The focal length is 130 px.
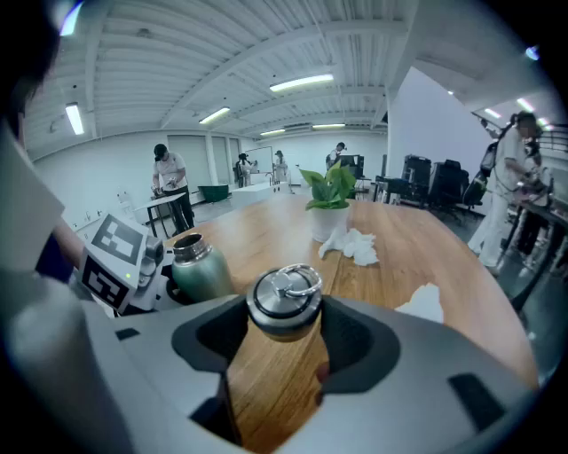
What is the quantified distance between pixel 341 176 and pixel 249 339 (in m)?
0.32

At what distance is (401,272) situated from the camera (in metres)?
0.21

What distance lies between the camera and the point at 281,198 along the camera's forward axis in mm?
810

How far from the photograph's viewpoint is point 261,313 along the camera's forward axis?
84 millimetres

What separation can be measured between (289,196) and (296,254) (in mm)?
618

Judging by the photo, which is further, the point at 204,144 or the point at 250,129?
the point at 250,129

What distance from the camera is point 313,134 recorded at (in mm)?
4631

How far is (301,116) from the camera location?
3.84 meters

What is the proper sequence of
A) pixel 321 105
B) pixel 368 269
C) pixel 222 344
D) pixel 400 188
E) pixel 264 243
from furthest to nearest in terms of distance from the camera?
1. pixel 321 105
2. pixel 400 188
3. pixel 264 243
4. pixel 368 269
5. pixel 222 344

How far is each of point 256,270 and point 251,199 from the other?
2.53 meters

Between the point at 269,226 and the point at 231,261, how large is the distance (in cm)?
19.1

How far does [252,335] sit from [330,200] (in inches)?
10.97

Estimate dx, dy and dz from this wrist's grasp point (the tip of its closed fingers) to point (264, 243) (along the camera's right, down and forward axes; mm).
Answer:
(-46, -13, 240)

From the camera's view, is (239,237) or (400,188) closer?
(239,237)

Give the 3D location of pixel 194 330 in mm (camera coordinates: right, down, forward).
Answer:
(-45, 51, 50)

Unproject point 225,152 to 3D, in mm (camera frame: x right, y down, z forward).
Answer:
(-2332, -2969, 4601)

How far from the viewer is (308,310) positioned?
85mm

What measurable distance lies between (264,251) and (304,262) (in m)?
0.10

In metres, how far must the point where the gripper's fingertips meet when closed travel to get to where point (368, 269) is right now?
0.21

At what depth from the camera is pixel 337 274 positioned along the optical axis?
22.9cm

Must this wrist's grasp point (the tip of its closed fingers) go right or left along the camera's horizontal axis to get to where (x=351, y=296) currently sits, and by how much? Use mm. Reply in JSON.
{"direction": "right", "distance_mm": 111}

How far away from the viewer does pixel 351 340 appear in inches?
2.42

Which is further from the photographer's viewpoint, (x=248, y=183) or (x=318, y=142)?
(x=318, y=142)

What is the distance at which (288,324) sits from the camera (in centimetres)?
7.8

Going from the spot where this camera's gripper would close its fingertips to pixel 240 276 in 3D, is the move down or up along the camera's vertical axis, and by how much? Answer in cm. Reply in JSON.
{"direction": "down", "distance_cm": 3.9}

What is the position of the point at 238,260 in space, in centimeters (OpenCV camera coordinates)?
(-10.5, 7.2, 28.6)

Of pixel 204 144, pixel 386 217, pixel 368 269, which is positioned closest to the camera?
pixel 368 269
